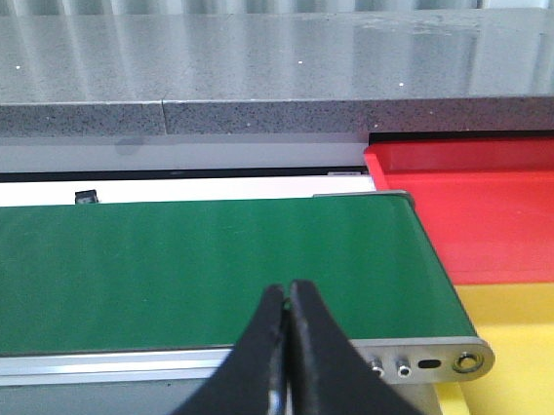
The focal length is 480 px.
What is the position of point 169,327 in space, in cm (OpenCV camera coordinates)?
(-5.7, 6.4, 26.1)

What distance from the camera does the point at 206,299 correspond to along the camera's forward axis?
279 mm

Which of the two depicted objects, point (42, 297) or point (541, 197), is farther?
point (541, 197)

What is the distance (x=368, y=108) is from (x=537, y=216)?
0.20m

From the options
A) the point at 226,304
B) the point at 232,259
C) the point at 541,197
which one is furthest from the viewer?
the point at 541,197

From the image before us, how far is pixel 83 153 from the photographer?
54.8 centimetres

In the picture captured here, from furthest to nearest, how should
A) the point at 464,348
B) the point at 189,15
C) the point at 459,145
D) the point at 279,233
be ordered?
the point at 189,15 > the point at 459,145 > the point at 279,233 > the point at 464,348

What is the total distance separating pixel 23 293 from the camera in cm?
28.8

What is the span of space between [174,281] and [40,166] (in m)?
0.35

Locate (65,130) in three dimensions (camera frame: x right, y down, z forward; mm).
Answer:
(-227, -84, 522)

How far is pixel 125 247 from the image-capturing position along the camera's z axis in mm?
323

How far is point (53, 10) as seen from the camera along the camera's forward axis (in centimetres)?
94.8

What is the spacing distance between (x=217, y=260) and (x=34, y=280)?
0.361ft

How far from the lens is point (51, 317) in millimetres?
271

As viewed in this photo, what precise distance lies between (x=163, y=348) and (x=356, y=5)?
2.885 ft

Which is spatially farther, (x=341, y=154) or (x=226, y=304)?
(x=341, y=154)

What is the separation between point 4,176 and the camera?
56.7 centimetres

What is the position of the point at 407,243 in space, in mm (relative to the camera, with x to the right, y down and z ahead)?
(86, 23, 317)

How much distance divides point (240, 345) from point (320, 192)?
0.44 metres

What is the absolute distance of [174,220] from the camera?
34.9 centimetres

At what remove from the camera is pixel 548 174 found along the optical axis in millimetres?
532

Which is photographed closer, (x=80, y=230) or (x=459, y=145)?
(x=80, y=230)

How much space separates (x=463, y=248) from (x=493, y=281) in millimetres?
86
